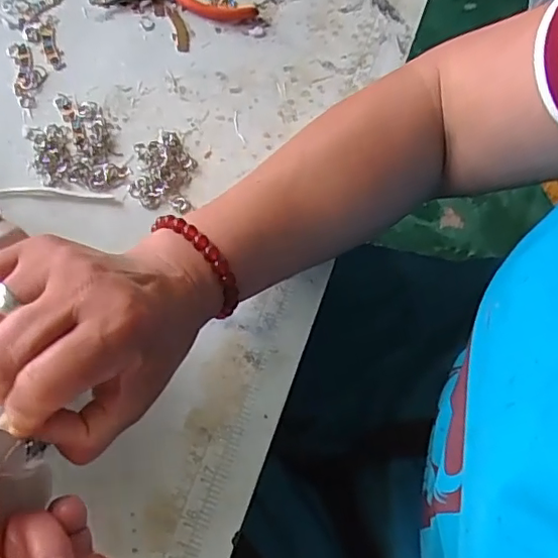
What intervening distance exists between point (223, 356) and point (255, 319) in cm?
3.2

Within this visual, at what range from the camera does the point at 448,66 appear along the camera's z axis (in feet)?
1.094

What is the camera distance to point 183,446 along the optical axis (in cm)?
33.3

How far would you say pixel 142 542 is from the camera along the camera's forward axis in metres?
0.312

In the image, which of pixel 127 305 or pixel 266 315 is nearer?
pixel 127 305

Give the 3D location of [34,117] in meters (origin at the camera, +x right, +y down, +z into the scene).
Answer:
(-0.175, -0.115, 0.405)

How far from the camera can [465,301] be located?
0.480 meters

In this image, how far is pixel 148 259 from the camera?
284 millimetres

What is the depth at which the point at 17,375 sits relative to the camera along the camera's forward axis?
0.685ft

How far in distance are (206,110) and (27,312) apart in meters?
0.250

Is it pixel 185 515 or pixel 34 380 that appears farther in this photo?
pixel 185 515

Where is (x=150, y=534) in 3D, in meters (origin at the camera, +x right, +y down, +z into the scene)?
(-0.072, 0.143, 0.314)

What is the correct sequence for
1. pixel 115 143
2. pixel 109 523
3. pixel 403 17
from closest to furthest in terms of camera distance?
pixel 109 523 < pixel 115 143 < pixel 403 17

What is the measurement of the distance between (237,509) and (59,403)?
15.3 cm

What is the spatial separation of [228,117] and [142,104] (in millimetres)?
64

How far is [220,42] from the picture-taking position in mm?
444

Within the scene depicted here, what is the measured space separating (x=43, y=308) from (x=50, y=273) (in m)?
0.016

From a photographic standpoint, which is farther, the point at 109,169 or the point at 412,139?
the point at 109,169

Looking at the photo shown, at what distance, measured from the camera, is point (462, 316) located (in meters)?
0.471

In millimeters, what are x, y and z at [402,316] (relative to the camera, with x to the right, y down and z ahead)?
(103, 32, 497)

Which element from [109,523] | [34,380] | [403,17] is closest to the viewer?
[34,380]

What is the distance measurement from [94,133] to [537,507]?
348 mm

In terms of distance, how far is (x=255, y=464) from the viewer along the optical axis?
0.334 meters
